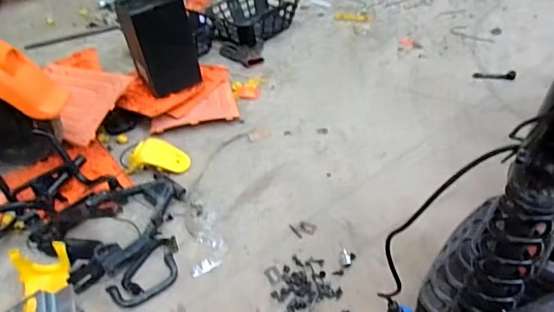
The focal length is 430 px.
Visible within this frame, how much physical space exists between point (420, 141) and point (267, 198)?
0.462 metres

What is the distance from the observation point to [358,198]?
1044 mm

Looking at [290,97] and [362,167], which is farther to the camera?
[290,97]

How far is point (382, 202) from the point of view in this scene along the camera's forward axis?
3.372 feet

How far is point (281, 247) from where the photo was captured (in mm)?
946

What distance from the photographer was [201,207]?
1.053 metres

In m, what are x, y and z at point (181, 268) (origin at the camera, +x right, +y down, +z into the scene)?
(-0.206, 0.244, 0.916)

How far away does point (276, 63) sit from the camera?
5.052 ft

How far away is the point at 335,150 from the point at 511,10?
41.25 inches

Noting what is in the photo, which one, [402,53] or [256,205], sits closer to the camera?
[256,205]

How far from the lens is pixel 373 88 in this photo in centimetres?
140.5

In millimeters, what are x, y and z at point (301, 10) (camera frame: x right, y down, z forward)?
(101, -599, 1820)

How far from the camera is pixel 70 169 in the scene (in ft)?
3.646

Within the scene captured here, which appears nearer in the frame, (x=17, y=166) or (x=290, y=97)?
(x=17, y=166)

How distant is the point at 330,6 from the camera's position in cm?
183.5

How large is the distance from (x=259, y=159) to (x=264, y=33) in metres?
0.686

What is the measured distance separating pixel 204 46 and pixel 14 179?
0.825m

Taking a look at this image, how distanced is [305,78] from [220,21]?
1.376ft

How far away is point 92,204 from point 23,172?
0.908 ft

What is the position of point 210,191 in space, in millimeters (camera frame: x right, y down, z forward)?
(-169, 91, 1093)

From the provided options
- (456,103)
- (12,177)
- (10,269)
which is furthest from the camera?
(456,103)

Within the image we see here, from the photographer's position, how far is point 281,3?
5.687 feet

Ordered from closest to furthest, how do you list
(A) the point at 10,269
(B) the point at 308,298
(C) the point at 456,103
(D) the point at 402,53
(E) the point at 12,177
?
(B) the point at 308,298
(A) the point at 10,269
(E) the point at 12,177
(C) the point at 456,103
(D) the point at 402,53
